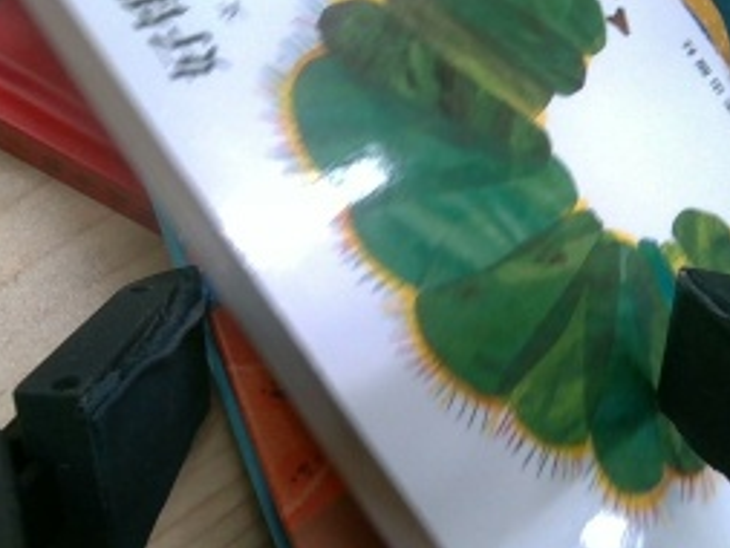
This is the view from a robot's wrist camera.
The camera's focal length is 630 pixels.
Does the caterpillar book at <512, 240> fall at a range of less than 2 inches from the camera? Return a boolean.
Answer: false
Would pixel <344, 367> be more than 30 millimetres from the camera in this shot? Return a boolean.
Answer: true
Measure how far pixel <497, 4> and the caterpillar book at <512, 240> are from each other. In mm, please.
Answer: Approximately 53 millimetres.
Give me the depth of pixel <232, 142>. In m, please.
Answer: Roughly 0.086 metres from the viewpoint.
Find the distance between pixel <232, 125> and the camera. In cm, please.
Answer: About 8.7 centimetres from the camera.
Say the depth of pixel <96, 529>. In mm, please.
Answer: 65 millimetres, roughly.
